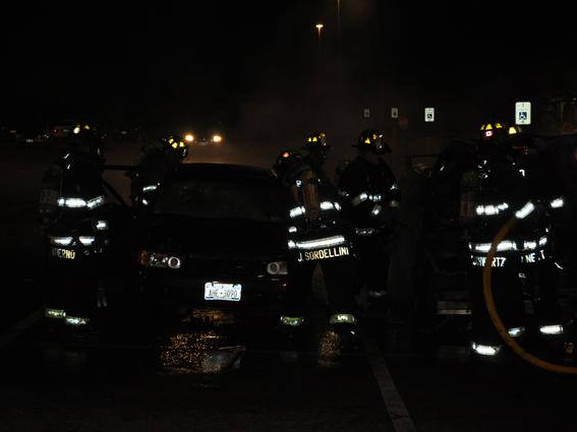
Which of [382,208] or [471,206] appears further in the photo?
[382,208]

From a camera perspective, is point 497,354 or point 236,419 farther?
point 497,354

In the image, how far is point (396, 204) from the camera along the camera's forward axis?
952 cm

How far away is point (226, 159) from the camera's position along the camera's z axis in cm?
4238

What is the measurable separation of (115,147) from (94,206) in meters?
45.8

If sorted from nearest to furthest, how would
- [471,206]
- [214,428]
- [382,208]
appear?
[214,428] < [471,206] < [382,208]

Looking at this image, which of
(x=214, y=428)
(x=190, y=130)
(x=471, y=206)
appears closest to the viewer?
(x=214, y=428)

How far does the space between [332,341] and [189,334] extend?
1.22 m

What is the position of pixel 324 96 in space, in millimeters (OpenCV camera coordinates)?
(2431, -8198, 64906)

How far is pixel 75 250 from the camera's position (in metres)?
7.54

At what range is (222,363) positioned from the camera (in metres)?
7.09

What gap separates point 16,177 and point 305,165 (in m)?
22.5

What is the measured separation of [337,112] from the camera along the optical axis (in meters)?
61.1

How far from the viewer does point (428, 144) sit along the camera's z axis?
1810 inches

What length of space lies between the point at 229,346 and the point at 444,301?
190 cm

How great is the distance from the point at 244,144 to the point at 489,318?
167 feet

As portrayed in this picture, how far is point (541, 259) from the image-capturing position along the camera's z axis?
24.6 ft

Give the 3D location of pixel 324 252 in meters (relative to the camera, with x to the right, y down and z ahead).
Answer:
(0.28, 0.29, 7.58)

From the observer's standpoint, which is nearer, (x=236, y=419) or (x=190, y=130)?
(x=236, y=419)

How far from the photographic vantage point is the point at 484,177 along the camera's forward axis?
6.98 meters

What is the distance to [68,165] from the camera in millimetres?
7613

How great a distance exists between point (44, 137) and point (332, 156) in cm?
2187

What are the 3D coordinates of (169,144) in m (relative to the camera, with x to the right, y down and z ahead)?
(-1.47, -0.88, 11.76)
